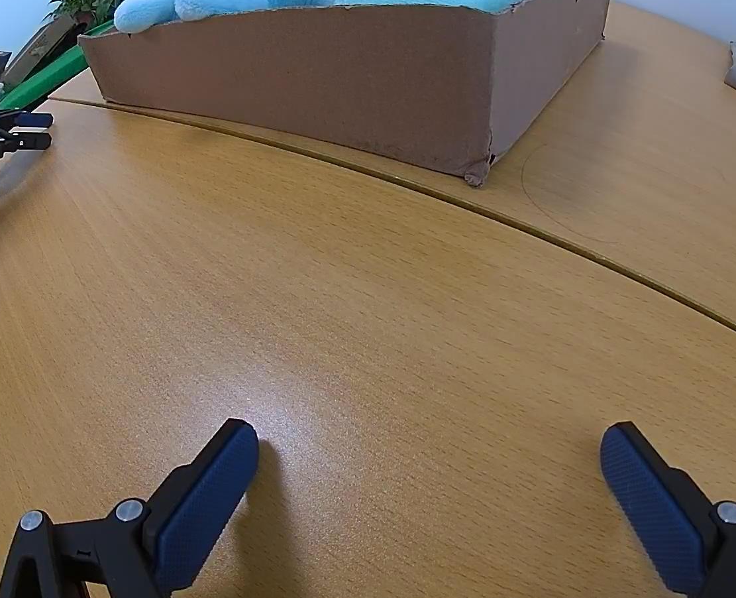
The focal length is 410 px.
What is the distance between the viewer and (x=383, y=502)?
0.352ft

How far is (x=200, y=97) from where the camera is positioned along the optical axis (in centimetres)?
25.2

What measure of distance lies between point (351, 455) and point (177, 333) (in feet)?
0.285

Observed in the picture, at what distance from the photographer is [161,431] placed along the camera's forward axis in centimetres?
12.8

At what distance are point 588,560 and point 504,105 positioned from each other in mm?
180

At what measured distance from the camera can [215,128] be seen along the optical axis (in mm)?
253

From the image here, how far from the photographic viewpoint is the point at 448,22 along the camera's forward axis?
0.126 meters

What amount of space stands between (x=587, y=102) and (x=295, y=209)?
0.698 ft

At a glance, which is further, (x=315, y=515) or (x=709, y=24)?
(x=709, y=24)

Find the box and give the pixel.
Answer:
(324, 70)

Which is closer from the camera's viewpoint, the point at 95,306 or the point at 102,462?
the point at 102,462

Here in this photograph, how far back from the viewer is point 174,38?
0.214 metres

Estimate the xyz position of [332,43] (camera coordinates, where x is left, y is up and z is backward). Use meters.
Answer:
(0.020, 0.117, -0.161)

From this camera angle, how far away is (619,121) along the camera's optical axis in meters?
0.214

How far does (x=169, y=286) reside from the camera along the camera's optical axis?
0.169 meters

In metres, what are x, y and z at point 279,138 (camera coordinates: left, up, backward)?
(0.056, 0.095, -0.229)

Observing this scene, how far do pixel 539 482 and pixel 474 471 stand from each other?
0.066 ft

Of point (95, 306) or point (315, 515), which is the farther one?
point (95, 306)
